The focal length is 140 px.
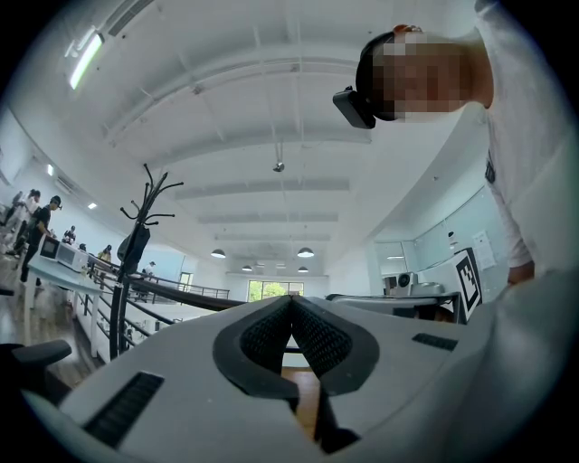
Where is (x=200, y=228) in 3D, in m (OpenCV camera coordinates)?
(-4.464, -0.183, 6.079)

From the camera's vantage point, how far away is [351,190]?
13.508 feet

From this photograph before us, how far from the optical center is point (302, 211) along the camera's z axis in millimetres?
5284

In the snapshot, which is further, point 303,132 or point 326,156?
point 326,156

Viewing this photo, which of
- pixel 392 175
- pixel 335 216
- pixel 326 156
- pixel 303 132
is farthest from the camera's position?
pixel 335 216

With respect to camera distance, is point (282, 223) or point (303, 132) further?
point (282, 223)

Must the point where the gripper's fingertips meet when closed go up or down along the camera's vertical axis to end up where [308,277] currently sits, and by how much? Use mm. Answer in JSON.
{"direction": "down", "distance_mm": 2683}

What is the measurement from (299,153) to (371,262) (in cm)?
364.9

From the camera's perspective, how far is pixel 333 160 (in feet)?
10.473

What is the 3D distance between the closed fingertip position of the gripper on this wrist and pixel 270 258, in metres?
8.317

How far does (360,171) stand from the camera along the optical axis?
11.142 ft

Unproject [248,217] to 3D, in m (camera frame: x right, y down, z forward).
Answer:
(-1.802, -0.626, 5.704)

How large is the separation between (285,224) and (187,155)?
435.2cm

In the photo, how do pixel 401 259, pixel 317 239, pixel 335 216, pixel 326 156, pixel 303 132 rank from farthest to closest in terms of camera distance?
1. pixel 317 239
2. pixel 335 216
3. pixel 401 259
4. pixel 326 156
5. pixel 303 132

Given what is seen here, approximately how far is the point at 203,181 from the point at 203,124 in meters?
2.036

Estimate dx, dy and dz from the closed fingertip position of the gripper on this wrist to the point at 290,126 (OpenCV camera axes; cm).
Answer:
(0.4, -226.4, 231.8)

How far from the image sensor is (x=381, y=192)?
2540 mm

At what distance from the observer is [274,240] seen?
6.814m

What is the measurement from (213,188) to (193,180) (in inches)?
28.25

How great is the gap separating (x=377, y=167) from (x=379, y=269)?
280.2 centimetres

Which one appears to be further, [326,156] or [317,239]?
[317,239]

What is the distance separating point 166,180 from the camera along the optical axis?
11.640 feet

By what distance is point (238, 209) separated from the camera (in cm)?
527.5

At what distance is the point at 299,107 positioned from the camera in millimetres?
2047

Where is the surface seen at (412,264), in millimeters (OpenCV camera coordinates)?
(3956, 1059, 3512)

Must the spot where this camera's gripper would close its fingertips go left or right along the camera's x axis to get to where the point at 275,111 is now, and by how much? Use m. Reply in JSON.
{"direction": "left", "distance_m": 0.294}

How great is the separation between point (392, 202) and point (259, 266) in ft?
24.970
